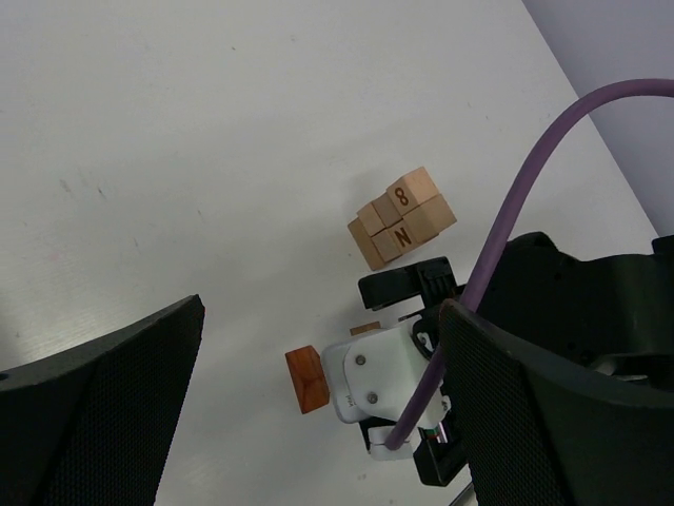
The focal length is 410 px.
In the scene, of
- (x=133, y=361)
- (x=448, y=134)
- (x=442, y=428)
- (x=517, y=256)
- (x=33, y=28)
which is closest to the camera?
(x=133, y=361)

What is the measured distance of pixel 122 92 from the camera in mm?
399

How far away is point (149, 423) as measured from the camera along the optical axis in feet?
0.35

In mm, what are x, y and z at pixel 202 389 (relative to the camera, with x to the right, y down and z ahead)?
(-116, 117, 359)

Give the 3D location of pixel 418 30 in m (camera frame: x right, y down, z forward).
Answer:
(0.124, -0.337, 0.612)

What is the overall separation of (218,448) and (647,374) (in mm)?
316

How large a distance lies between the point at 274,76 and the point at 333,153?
113mm

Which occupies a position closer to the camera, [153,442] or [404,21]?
[153,442]

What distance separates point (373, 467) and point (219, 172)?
0.33 meters

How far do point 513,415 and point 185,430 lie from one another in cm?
32.6

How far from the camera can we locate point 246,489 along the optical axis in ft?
1.15

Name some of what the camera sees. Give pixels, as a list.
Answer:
- purple cable [527, 190]

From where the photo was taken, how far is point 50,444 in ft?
0.23

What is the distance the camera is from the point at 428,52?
1.992 feet

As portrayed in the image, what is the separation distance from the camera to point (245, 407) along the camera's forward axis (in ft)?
1.21

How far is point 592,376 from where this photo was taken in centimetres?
8.0

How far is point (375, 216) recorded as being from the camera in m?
0.42

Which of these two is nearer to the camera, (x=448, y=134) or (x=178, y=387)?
(x=178, y=387)
